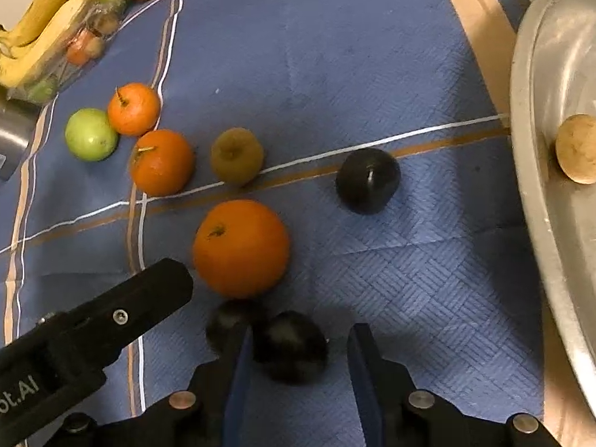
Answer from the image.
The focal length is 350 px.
In the photo, is the large orange at (242, 241) right or left of the tan round fruit at (584, 139)?

left

Is the large orange at (242, 241) too wide for a 6 cm grip?

no

To land on the tan round fruit at (584, 139), should the large orange at (242, 241) move up or down on screen?

up

